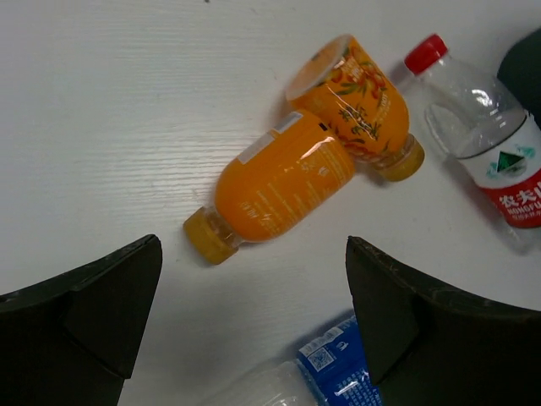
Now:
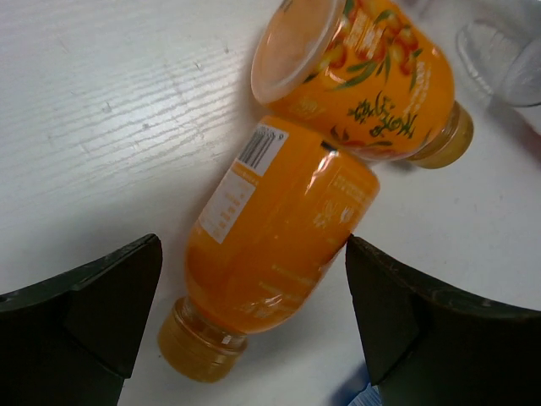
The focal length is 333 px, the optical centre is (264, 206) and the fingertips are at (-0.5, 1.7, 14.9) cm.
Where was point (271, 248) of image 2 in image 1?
[271, 172]
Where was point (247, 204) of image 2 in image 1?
[266, 146]
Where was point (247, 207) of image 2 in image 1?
[265, 148]
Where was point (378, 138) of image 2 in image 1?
[356, 135]
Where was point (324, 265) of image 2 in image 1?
[303, 203]
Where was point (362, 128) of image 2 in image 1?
[346, 125]
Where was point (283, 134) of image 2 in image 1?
[300, 115]
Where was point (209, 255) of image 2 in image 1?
[236, 170]
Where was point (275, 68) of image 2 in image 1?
[302, 83]
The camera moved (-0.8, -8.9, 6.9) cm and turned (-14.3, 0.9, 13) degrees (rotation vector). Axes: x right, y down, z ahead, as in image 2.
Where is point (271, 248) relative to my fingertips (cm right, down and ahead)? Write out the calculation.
Same point in image 1: (271, 172)
Lens distortion: small
With the camera's turn undone = (271, 172) rotated by (14.3, -0.9, -13) degrees = (248, 85)
Disparity in y = 85 - 248 = -163 px
Pixels from centre = 85 - 206 = -121 px
Depth = (focal length * move down - pixels from centre * move ahead) / disparity = (333 * (-8.9) - (-121) * 6.9) / (-163) = (-2963.7 - (-834.9)) / (-163) = -2128.8 / (-163) = 13.1 cm
Right of the camera = (x - centre x) * depth / focal length = (271 - 264) * 13.1 / 333 = 0.3 cm
Down from the camera = (y - centre y) * depth / focal length = (248 - 206) * 13.1 / 333 = 1.7 cm
From the fingertips = (right, down, depth) - fingertips = (0.3, 1.7, 13.1) - (-0.5, 1.7, 14.9) = (0.8, 0.0, -1.8) cm
Between the fingers? maybe
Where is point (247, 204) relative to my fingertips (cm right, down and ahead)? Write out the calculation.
Same point in image 1: (266, 146)
Lens distortion: small
With the camera's turn undone = (266, 146) rotated by (14.3, -0.9, -13) degrees = (236, 57)
Disparity in y = 57 - 204 = -147 px
Pixels from centre = 57 - 206 = -149 px
Depth = (focal length * move down - pixels from centre * move ahead) / disparity = (333 * (-8.9) - (-149) * 6.9) / (-147) = (-2963.7 - (-1028.1)) / (-147) = -1935.6 / (-147) = 13.2 cm
Right of the camera = (x - centre x) * depth / focal length = (247 - 264) * 13.2 / 333 = -0.7 cm
Down from the camera = (y - centre y) * depth / focal length = (204 - 206) * 13.2 / 333 = -0.1 cm
From the fingertips = (right, down, depth) - fingertips = (-0.7, -0.1, 13.2) - (-0.5, 1.7, 14.9) = (-0.2, -1.8, -1.7) cm
Between the fingers? no
